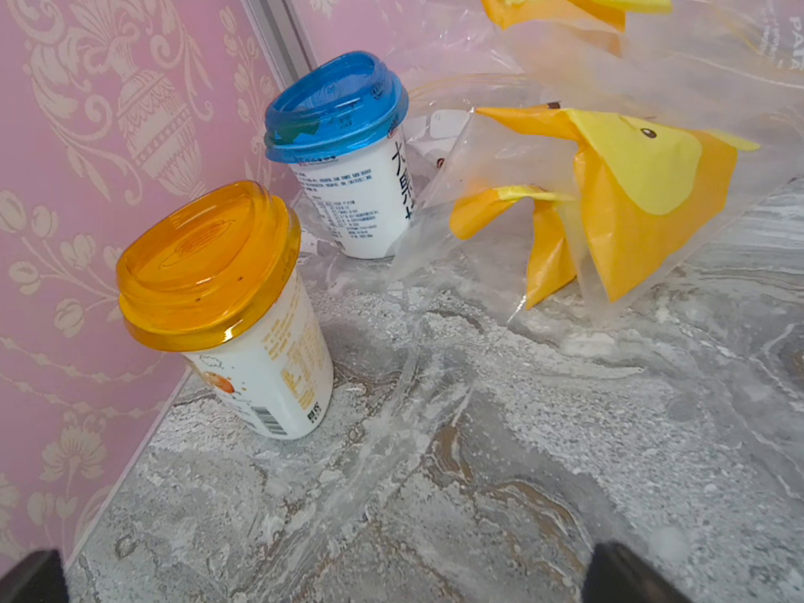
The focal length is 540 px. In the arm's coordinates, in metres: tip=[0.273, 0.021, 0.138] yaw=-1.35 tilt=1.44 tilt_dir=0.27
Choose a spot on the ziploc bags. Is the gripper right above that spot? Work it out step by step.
Ziploc bags: pixel (639, 192)
Spot straight below the gripper: below the image
Error right in the image ≈ 0.122 m
Error up in the image ≈ 0.161 m
Image right, in the arm's axes = (cos(yaw), sin(yaw)) = (cos(-1.35), sin(-1.35)) = (0.219, -0.976)
Image up, in the arm's axes = (-sin(yaw), cos(yaw)) = (0.976, 0.219)
Move = error right × image right + error up × image up = 0.122 × (0.219, -0.976) + 0.161 × (0.976, 0.219) = (0.184, -0.084) m
Goal = tip + move = (0.273, 0.021) + (0.184, -0.084) = (0.457, -0.063) m
Distance to move = √(0.184² + (-0.084)²) = 0.202 m
Lined up (within 0.02 m)? 0.202 ≥ 0.02, so no
